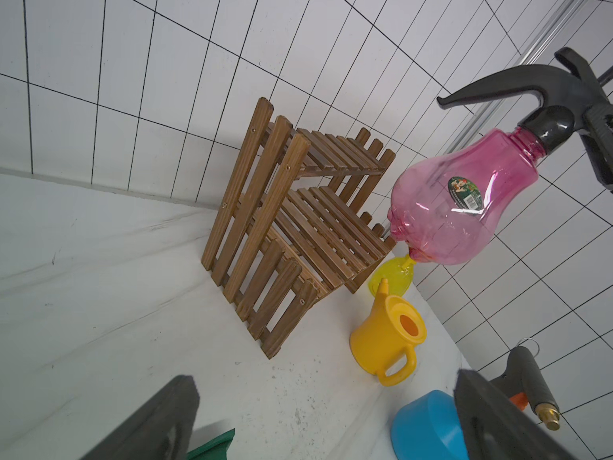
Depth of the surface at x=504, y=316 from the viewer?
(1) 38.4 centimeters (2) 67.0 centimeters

2

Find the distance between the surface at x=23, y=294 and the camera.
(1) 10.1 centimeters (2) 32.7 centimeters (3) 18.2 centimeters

2

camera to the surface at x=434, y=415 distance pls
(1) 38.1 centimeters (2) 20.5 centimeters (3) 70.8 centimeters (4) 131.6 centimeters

1

